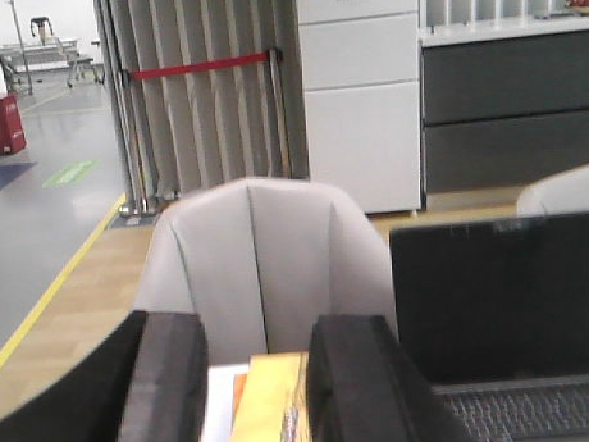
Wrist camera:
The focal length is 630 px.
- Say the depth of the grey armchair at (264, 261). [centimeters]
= 114.6
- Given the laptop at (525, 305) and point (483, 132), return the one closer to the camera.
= laptop at (525, 305)
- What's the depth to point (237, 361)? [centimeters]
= 114.0
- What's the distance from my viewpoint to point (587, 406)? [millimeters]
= 738
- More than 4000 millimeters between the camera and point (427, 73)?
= Nope
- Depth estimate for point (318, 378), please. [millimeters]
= 96
